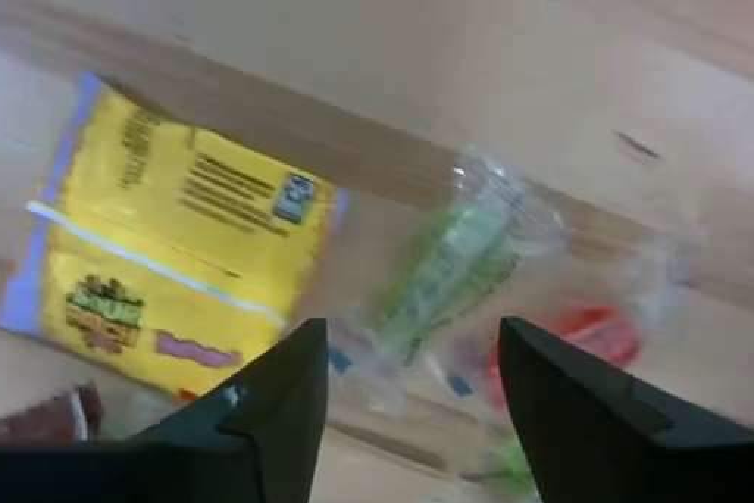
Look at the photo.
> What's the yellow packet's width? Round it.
8 centimetres
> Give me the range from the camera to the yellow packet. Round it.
13 centimetres
